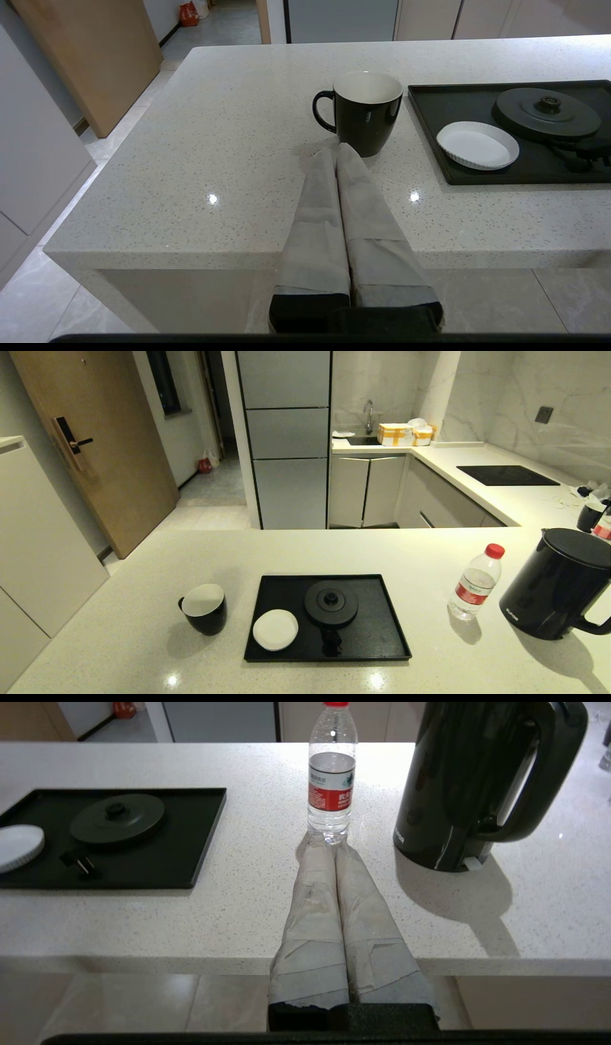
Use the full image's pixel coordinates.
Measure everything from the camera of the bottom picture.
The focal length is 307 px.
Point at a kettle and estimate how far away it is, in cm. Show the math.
Pixel: (472, 782)
Endpoints: (411, 762), (554, 798)
Apparent size = sqrt((554 - 411)^2 + (798 - 762)^2) = 147 px
Physical size: about 15.3 cm
Distance = focal length * physical size / apparent size = 307 * 15.3 / 147 = 32.0 cm
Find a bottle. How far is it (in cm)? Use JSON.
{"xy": [331, 778], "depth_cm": 38.4}
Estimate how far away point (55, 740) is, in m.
2.489
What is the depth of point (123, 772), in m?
0.613
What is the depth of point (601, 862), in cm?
43.1
